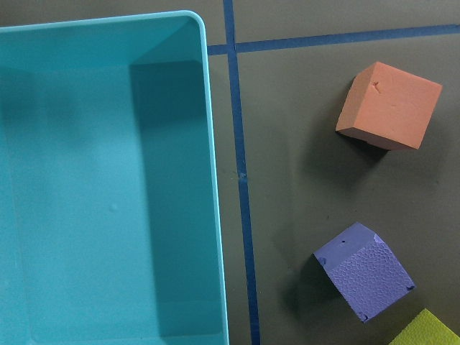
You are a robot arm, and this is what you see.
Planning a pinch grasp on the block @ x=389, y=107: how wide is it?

7.9 cm.

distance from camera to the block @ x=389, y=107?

29.7 cm.

